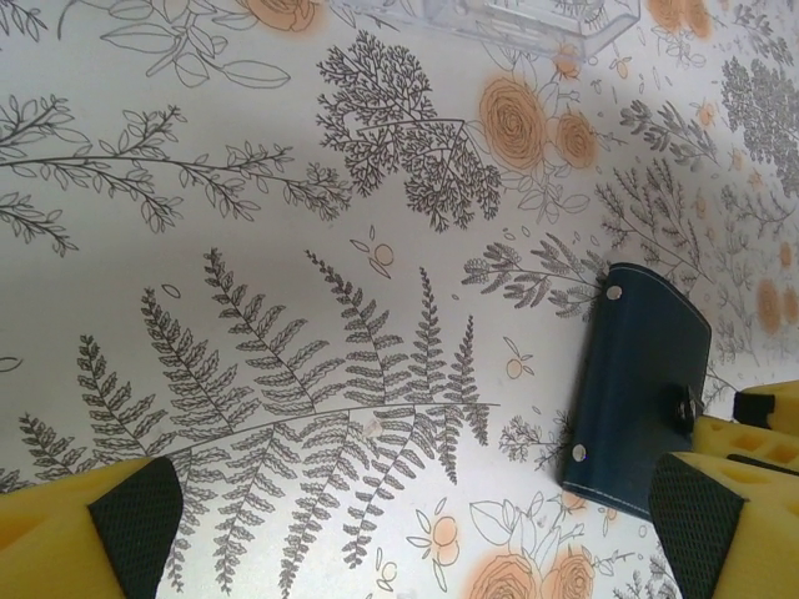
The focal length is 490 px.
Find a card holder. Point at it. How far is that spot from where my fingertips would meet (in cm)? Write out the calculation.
Where the fingertips would meet: pixel (413, 478), depth ≈ 9.4 cm
Card holder: pixel (631, 387), depth ≈ 21.0 cm
Forward = object depth - fingertip depth = 21.0 - 9.4 = 11.6 cm
Right of the fingertips ≈ 9.7 cm
Down from the fingertips ≈ 0.3 cm
Total distance = sqrt(forward^2 + right^2 + down^2) = sqrt(11.6^2 + 9.7^2 + 0.3^2) = 15.1 cm
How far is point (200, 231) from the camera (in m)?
0.134
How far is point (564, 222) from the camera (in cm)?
22.1
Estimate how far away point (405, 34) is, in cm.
17.9
